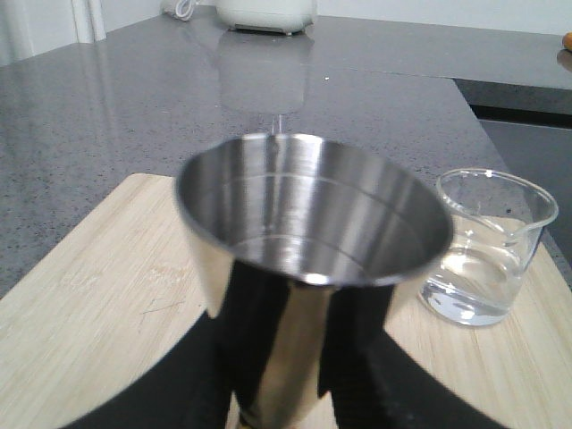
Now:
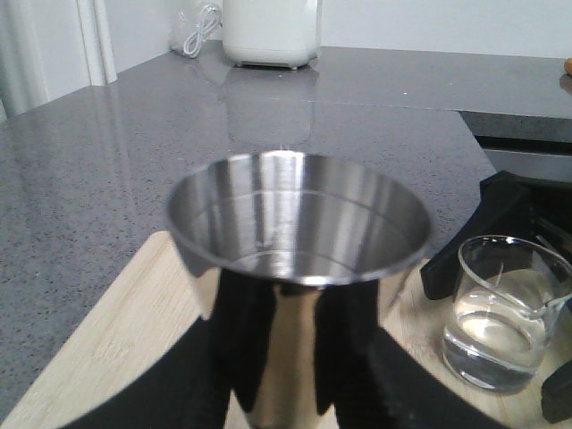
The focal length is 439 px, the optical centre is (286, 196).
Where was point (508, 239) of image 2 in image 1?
[488, 173]
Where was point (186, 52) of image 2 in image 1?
[178, 14]
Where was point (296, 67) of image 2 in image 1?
[290, 33]
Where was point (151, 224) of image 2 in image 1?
[130, 170]
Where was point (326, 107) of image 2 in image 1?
[319, 71]
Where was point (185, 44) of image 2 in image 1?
[177, 6]
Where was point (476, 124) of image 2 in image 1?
[470, 92]
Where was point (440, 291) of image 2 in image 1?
hidden
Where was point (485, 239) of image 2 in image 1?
[466, 173]
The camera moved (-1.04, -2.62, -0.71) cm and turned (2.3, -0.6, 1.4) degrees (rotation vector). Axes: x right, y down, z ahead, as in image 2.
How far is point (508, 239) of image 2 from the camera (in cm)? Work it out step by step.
Match in image 1: (488, 173)
Lens distortion: small
Corrected for the turn = (488, 173) rotated by (-2.3, 0.6, -1.4) degrees = (493, 186)
Parallax in y = 186 - 239 = -53 px
Pixels from centre = 186 - 196 = -10 px
Depth = (focal length * move down - pixels from centre * move ahead) / parallax = (439 * (-2.62) - (-10) * (-0.71)) / (-53) = (-1150.18 - 7.1) / (-53) = -1157.28 / (-53) = 21.8 cm
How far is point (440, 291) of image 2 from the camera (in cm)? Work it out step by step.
Match in image 1: hidden, so can't triangulate
Estimated depth ≈ 24.1 cm
